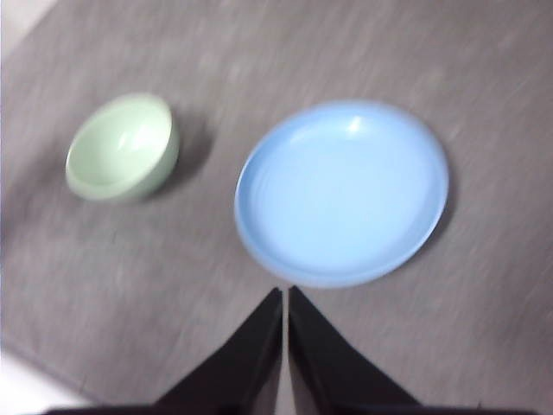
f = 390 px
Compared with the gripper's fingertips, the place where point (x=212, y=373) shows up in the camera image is lower.
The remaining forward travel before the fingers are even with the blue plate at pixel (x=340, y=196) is 264 mm.
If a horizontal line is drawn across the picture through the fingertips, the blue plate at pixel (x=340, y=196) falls above it.
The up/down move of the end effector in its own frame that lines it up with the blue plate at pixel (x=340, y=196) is 61 mm down.
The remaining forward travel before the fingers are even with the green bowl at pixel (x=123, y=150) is 393 mm.
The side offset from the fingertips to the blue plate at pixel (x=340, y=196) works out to 58 mm right.
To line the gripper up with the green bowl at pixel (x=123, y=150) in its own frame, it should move 206 mm left and 44 mm down.
